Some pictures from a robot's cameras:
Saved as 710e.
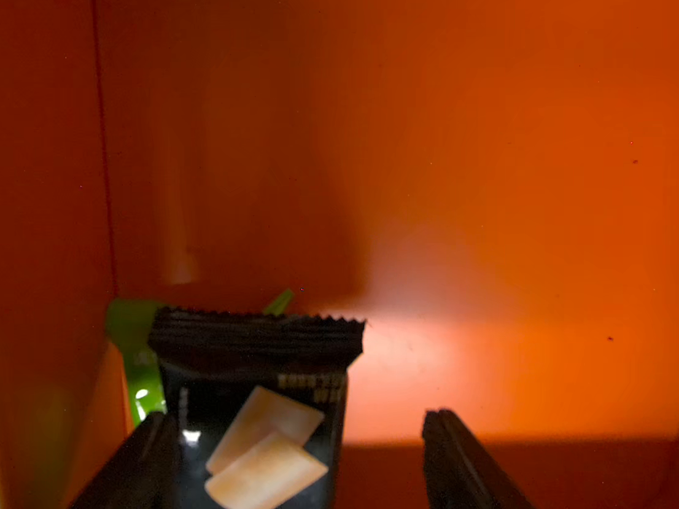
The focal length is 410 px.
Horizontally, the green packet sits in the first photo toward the left.
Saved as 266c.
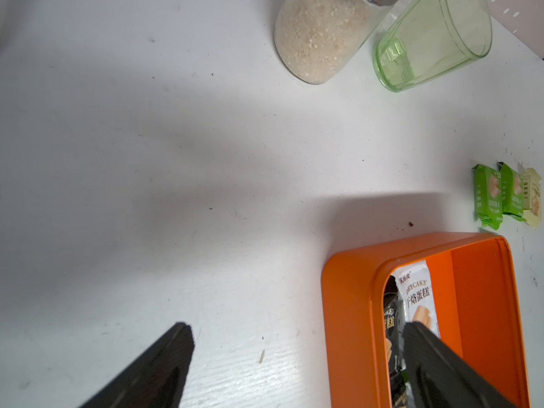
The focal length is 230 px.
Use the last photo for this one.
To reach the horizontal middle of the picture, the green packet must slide left.
